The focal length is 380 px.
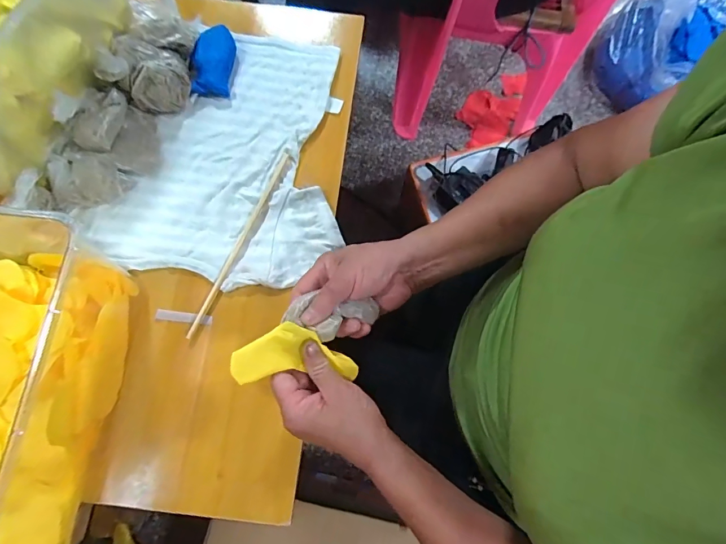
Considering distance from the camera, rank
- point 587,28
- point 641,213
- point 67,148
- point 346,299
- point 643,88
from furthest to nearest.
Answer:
point 643,88
point 587,28
point 67,148
point 346,299
point 641,213

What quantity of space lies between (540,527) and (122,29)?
23.94 inches

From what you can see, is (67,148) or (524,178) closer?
(524,178)

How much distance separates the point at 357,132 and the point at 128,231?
0.731m

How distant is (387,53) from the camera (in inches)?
42.77

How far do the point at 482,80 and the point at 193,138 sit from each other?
0.894 m

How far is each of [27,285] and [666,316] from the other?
0.521 metres

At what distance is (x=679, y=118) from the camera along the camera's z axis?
232 mm

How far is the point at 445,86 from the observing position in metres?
1.071

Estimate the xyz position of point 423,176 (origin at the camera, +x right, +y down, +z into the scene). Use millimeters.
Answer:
(123, -195, 780)

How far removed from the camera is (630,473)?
185mm

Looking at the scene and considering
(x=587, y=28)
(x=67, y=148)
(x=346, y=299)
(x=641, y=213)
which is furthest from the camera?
(x=587, y=28)

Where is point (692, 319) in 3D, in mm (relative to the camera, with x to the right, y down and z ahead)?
(157, 23, 183)

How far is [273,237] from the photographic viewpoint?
42.7 centimetres

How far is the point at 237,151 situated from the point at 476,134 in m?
0.771

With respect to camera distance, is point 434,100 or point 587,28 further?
point 434,100

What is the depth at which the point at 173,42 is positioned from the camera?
0.444m

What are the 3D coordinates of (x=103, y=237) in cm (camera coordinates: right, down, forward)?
(-28.4, -3.7, 41.9)

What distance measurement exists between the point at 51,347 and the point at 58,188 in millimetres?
171

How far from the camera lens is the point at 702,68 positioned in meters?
0.228

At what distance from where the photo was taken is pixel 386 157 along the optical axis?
1.007 meters

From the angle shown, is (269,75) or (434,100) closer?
(269,75)

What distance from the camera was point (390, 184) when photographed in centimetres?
100.9
